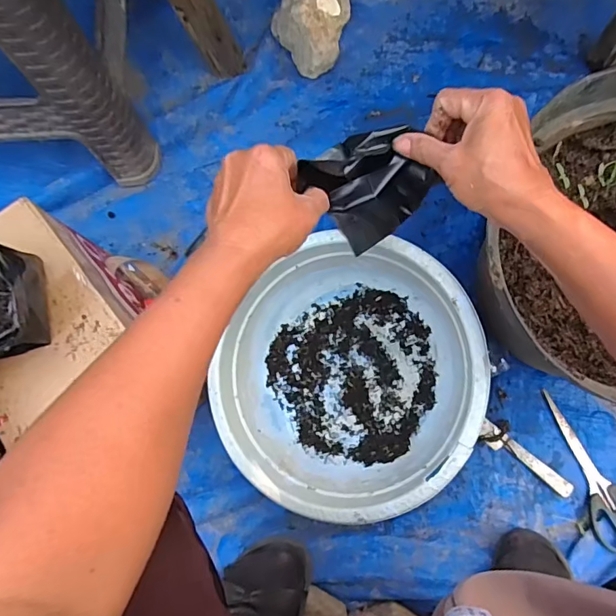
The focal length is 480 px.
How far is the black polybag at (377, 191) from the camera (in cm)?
42.3
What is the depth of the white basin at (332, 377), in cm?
55.6
